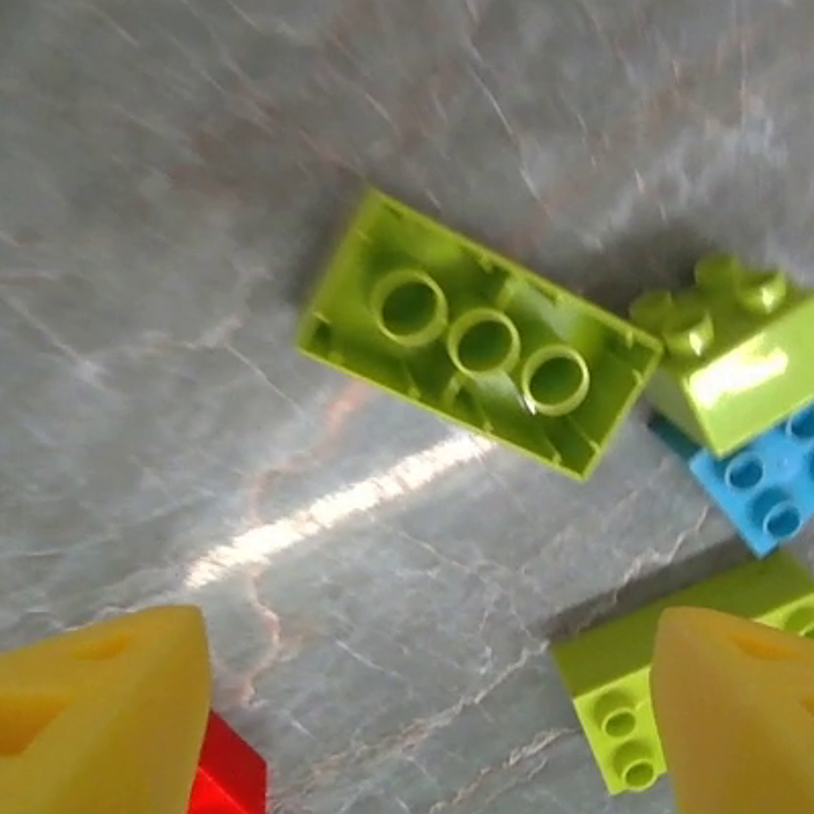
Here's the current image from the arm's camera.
Answer with one object name: which is closer to the gripper's fingertips, the light blue brick at (x=780, y=470) or the small lime brick at (x=745, y=351)?
Options: the light blue brick | the small lime brick
Answer:
the small lime brick
vertically in the picture, does the light blue brick at (x=780, y=470) go down or up to reach the long lime brick at (x=474, y=335)?
Options: down | up
Answer:
up
To put the light blue brick at (x=780, y=470) where the long lime brick at (x=474, y=335) is, should it go right or left in the photo?
Options: right | left
Answer:
left
